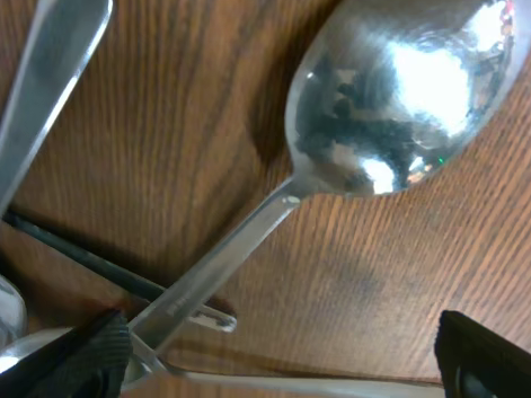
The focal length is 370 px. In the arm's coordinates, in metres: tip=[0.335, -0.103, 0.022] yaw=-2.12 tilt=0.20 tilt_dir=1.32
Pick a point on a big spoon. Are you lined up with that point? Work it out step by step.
Big spoon: at (400, 88)
Where the gripper would land: (296, 254)
Error right in the image: about 0.024 m
Error up in the image: about 0.058 m
Image right, in the arm's axes = (cos(yaw), sin(yaw)) = (cos(-2.12), sin(-2.12)) = (-0.522, -0.853)
Image up, in the arm's axes = (-sin(yaw), cos(yaw)) = (0.853, -0.522)
Move = error right * image right + error up * image up = 0.024 * (-0.522, -0.853) + 0.058 * (0.853, -0.522) = (0.037, -0.051) m
Target = tip + move = (0.335, -0.103) + (0.037, -0.051) = (0.372, -0.154) m
Distance to move = sqrt(0.037^2 + (-0.051)^2) = 0.063 m
Lined up (within 0.02 m)? 0.063 >= 0.02, so no
